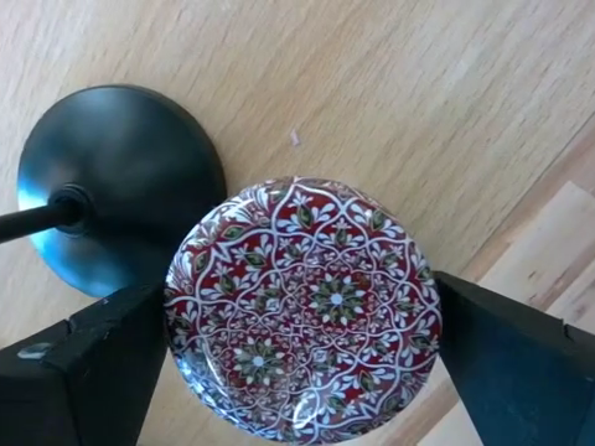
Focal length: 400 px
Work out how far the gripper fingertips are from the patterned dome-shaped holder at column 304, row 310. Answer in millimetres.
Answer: 19 mm
